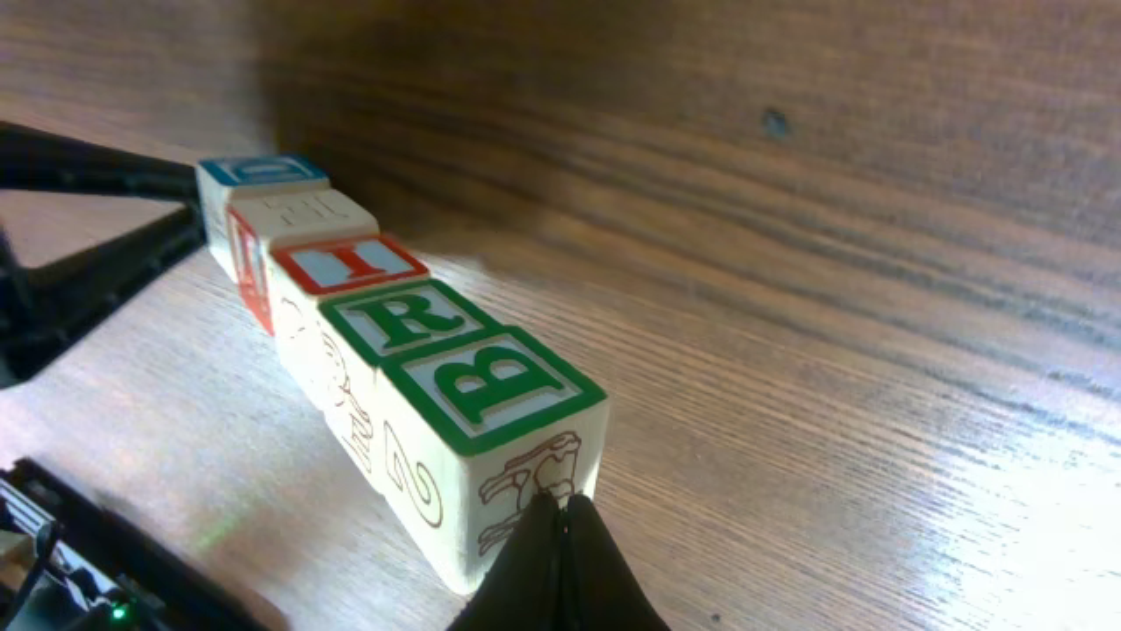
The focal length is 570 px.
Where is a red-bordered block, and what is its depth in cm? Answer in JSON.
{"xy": [337, 265], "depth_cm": 13.0}
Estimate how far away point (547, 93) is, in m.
0.14
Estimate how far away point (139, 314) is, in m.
0.28
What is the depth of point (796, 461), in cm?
14.6
